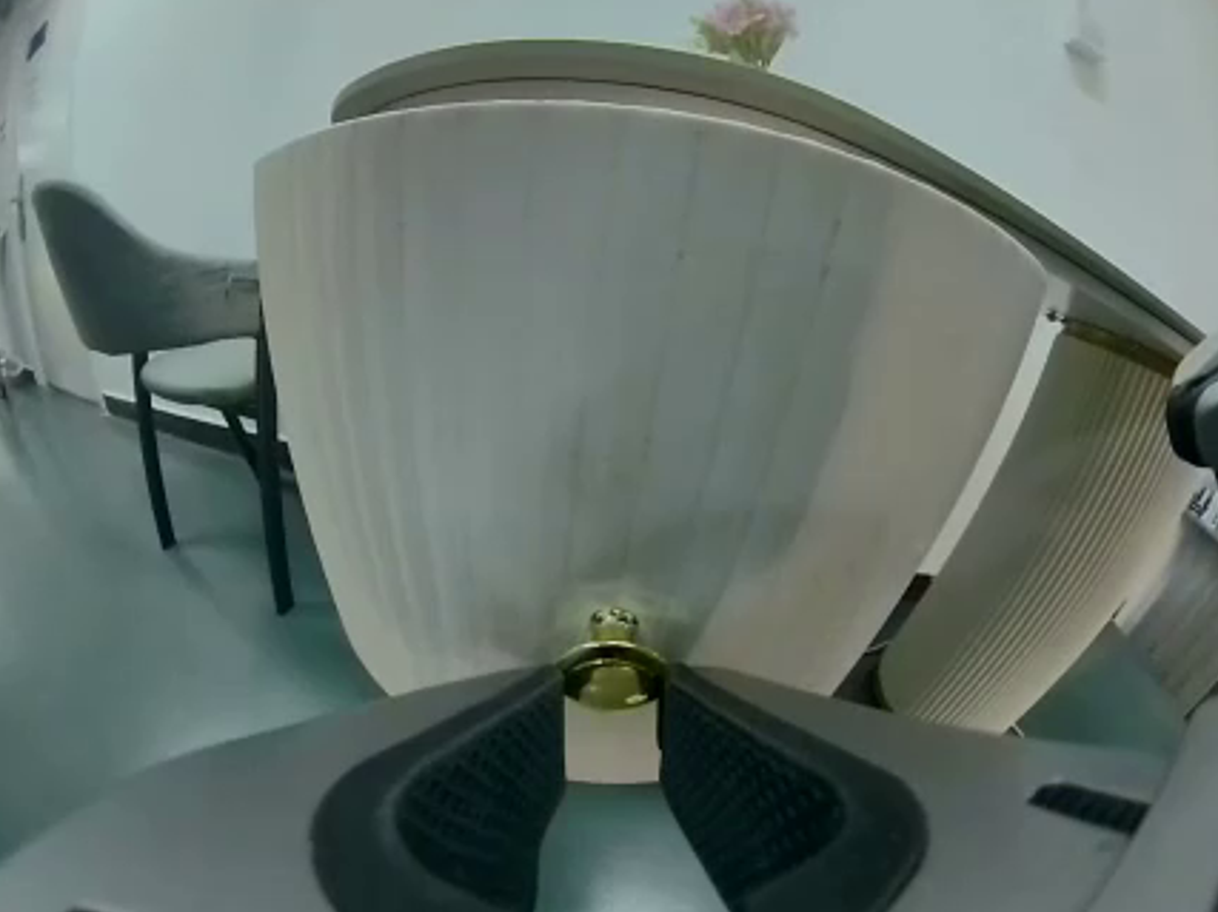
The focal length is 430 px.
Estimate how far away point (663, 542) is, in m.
0.103
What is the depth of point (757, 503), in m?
0.101
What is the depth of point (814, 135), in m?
0.175
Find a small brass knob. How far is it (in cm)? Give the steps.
Location: (611, 665)
Opposite edges: (563, 658), (660, 658)
Size in pixels = 660 - 563 = 97 px
Physical size ~ 2.4 cm
Distance from the camera = focal length * physical size / size in pixels = 430 * 2.4 / 97 = 10.6 cm
